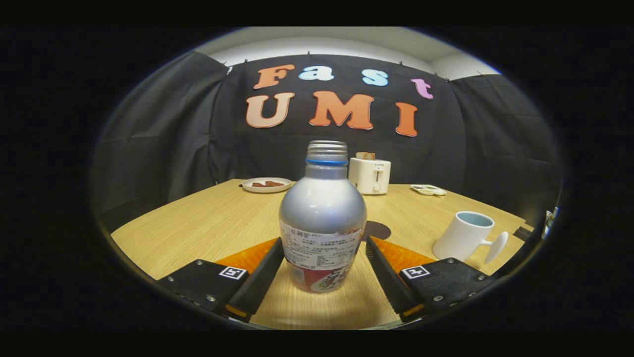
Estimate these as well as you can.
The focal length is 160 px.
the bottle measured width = 2.4 in
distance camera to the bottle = 3.8 in
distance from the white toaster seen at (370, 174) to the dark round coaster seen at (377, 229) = 11.4 in
